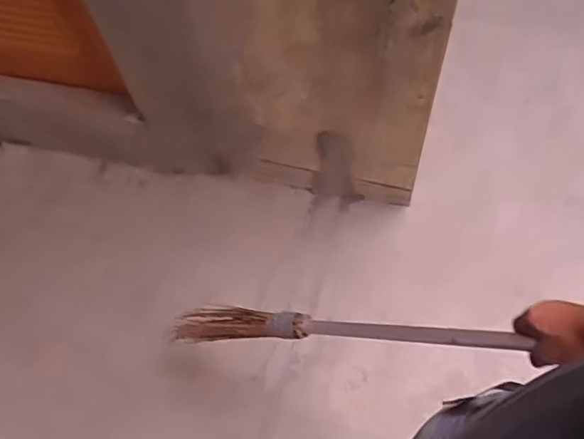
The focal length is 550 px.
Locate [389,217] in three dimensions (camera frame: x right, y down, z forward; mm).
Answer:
(294, -8, 1657)

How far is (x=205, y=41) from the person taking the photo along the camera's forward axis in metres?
1.24

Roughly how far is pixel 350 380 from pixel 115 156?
96.8 centimetres

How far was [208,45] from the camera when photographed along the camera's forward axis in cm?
125.4

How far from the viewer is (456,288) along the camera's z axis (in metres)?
1.69

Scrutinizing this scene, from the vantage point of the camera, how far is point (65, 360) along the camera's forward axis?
1.45 m

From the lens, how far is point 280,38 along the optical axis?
116.5 cm

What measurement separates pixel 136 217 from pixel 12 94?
49.8 centimetres

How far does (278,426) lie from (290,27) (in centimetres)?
95.8

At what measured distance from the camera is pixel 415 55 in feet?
3.63

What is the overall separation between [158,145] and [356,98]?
25.92 inches

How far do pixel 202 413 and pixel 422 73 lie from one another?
0.99m

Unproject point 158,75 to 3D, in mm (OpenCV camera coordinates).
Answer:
(-336, -360, 1380)

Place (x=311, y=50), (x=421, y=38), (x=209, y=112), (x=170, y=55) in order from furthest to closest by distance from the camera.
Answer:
1. (x=209, y=112)
2. (x=170, y=55)
3. (x=311, y=50)
4. (x=421, y=38)

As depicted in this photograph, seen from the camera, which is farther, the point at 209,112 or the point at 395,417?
the point at 209,112

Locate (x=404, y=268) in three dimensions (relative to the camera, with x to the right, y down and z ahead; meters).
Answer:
(0.351, 0.152, 1.716)

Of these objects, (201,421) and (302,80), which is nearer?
(302,80)

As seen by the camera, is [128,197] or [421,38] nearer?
[421,38]

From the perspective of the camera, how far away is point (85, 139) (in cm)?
165.3

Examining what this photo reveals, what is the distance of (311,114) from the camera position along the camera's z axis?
53.85 inches

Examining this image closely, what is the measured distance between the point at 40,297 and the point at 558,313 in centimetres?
127.0

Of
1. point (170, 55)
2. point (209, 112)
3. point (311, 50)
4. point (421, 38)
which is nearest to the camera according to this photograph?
point (421, 38)

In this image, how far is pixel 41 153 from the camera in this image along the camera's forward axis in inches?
67.35
